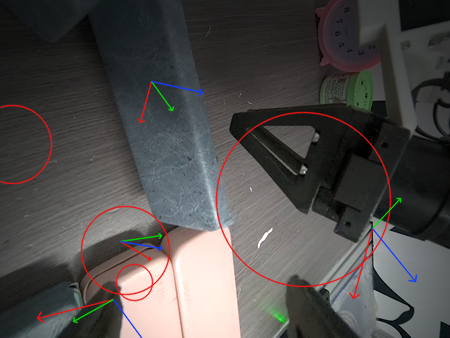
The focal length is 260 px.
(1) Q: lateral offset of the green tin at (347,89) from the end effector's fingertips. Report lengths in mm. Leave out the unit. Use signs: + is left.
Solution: -213
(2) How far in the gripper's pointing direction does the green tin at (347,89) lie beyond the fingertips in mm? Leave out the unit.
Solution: 305
